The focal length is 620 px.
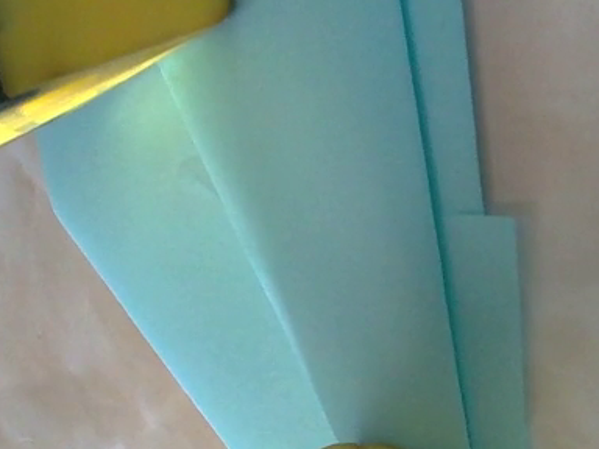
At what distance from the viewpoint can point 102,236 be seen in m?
0.127

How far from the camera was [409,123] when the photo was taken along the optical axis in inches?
2.88

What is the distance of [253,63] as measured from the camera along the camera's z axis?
8.6 cm

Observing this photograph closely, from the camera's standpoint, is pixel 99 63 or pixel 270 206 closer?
pixel 99 63

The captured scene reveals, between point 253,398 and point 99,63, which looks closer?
point 99,63

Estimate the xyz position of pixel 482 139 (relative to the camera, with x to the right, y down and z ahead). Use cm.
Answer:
(2.2, -1.0, 7.1)

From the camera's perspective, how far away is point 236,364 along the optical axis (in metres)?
0.105

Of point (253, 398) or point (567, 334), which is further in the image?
point (253, 398)

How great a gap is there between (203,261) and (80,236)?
4.0 cm

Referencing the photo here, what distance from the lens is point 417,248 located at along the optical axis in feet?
0.249

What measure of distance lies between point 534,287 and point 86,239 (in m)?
0.094

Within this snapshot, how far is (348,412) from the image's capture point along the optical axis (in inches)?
3.50

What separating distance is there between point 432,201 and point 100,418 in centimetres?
10.5

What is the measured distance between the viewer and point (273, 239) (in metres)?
0.091

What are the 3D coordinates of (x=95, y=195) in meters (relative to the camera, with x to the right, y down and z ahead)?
(-0.040, -0.006, 0.124)

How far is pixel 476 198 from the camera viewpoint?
7.1 centimetres

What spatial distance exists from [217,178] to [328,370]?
0.034 m
